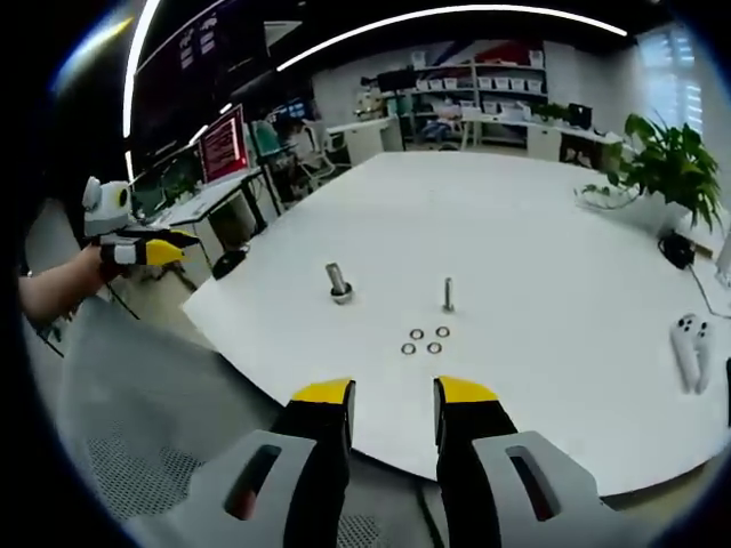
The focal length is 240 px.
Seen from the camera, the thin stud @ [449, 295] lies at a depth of 12 in.
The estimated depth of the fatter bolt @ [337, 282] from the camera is 14 in.
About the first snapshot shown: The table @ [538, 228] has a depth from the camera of 18 in.
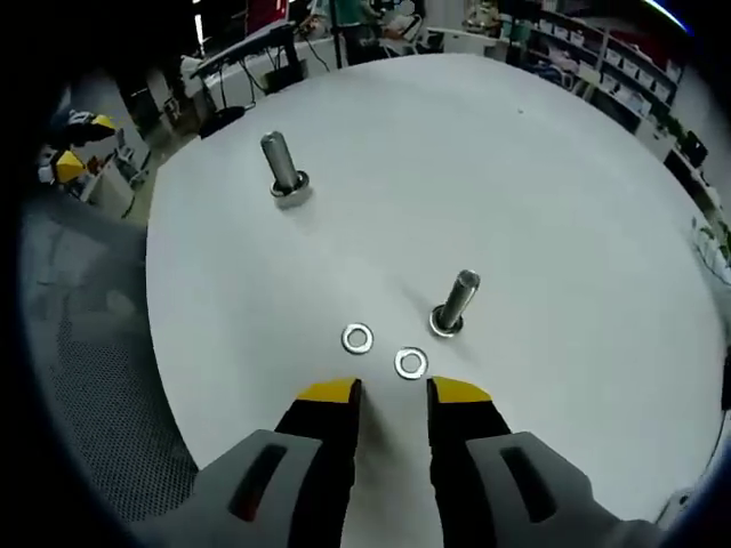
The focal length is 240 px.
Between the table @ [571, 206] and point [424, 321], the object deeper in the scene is the table @ [571, 206].
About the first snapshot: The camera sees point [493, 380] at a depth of 9 in.
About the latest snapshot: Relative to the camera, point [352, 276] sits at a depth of 6 in.
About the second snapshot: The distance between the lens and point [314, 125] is 11 in.
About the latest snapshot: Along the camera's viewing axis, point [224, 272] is 7 in out.
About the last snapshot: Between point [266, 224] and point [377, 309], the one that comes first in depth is point [377, 309].
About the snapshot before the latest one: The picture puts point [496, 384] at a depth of 9 in.
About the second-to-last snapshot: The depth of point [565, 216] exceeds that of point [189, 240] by 9 in.
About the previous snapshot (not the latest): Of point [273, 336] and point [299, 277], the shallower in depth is point [273, 336].
